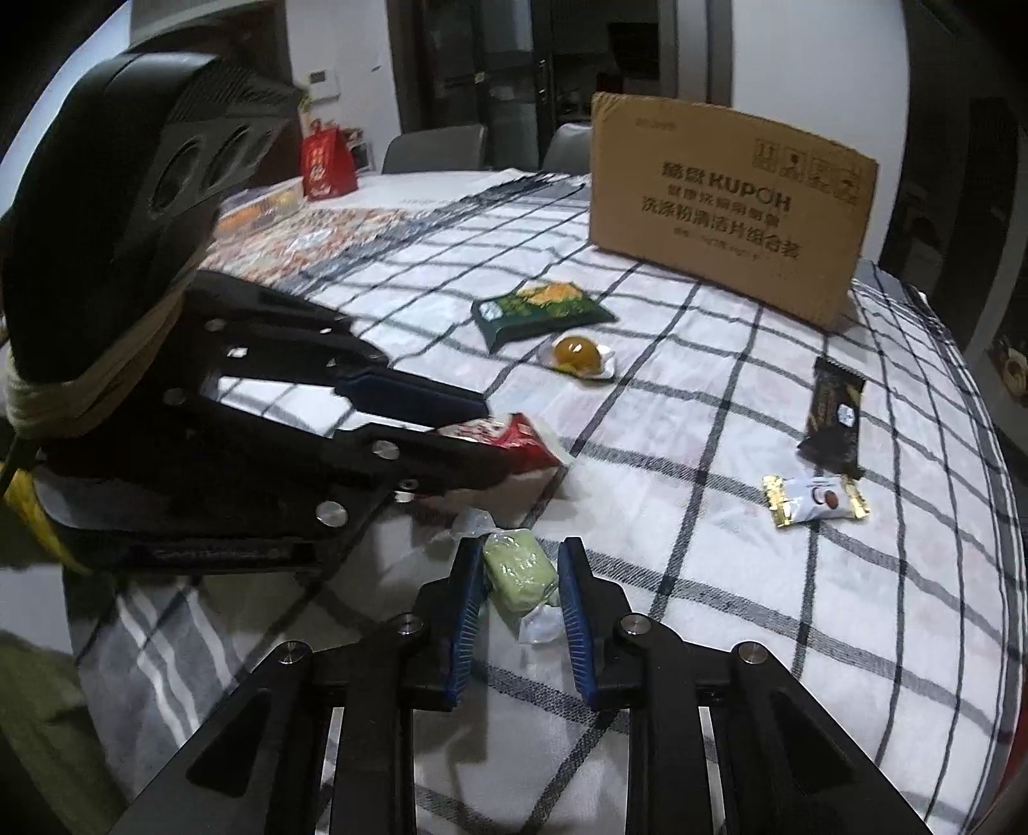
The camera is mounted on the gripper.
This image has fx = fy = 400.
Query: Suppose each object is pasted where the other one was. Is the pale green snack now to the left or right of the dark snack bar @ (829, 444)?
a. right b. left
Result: a
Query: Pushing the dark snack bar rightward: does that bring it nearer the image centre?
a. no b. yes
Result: a
